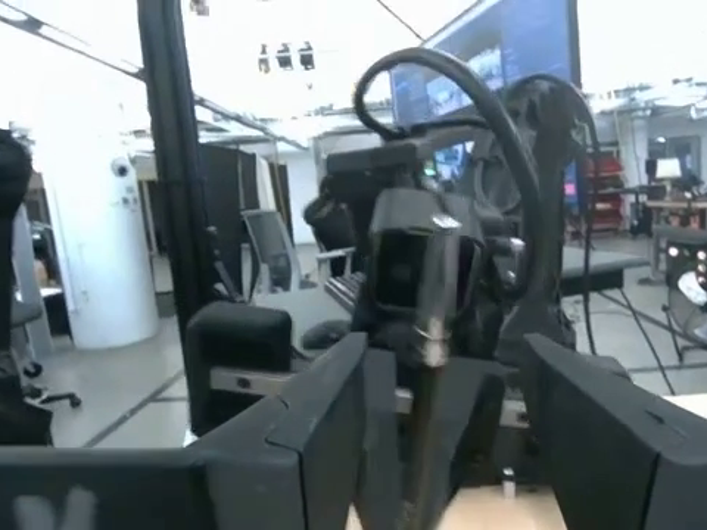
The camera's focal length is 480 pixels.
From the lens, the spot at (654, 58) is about 398 centimeters away.
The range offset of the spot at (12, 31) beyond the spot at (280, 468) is 369 centimeters.
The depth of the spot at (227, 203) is 326 centimeters.
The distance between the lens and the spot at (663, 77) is 399 centimeters.
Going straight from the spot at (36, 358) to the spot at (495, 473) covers 421 centimeters.
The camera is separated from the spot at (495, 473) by 48 centimeters.
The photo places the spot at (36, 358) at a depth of 382 centimeters.
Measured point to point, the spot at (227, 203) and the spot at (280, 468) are 333 centimeters apart.
